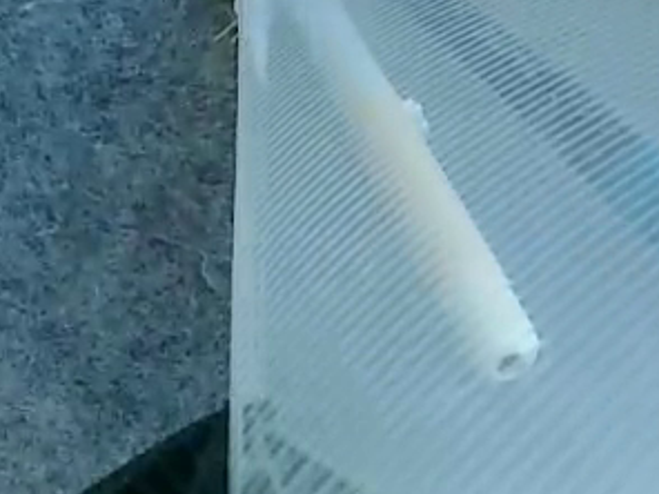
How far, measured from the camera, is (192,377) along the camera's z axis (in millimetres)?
251

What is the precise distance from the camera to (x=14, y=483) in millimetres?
252

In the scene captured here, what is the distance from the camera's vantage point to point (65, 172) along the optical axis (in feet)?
0.808

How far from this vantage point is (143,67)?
0.245m

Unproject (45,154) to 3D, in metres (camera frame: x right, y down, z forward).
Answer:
(-0.070, -0.023, 0.246)

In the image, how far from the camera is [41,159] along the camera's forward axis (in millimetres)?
246

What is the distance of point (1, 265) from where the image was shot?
0.248 meters

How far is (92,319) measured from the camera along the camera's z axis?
0.817 ft

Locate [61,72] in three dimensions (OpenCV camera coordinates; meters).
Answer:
(-0.065, -0.042, 0.244)

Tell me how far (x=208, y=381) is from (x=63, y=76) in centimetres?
8.3

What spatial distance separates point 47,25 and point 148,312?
0.242 feet

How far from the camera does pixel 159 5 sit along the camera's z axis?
24.4 centimetres
